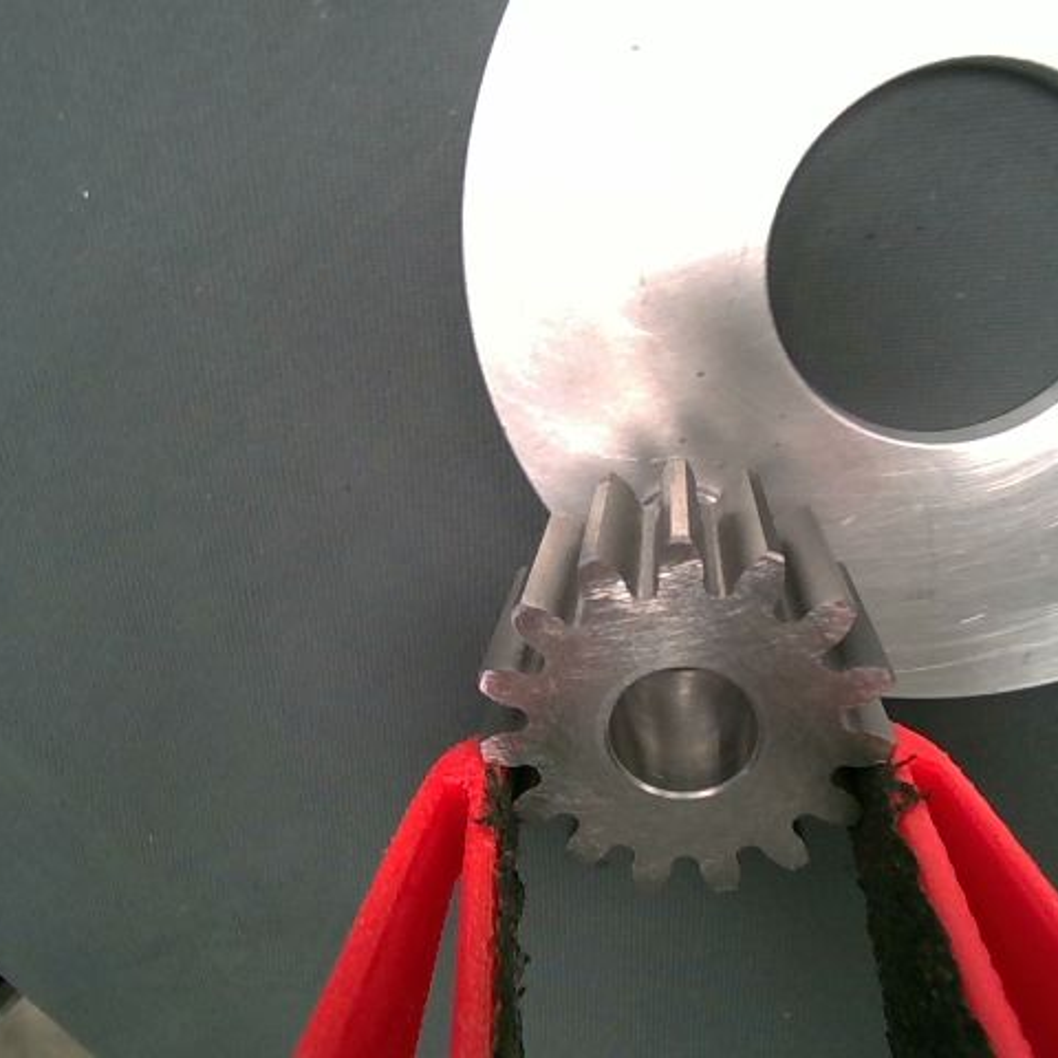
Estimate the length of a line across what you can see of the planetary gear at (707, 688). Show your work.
Real size ≈ 3.7 cm
Endpoints: (516, 583), (848, 766)
Apparent size = sqrt((848 - 516)^2 + (766 - 583)^2) = 379 px
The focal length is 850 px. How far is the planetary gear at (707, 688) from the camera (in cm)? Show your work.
Depth = focal length * real size / apparent size = 850 * 3.7 / 379 = 8.3 cm
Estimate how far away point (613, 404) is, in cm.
12.7
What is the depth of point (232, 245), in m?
0.13
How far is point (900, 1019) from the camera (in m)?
0.08
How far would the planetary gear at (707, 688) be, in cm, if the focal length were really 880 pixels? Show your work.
Depth = focal length * real size / apparent size = 880 * 3.7 / 379 = 8.6 cm
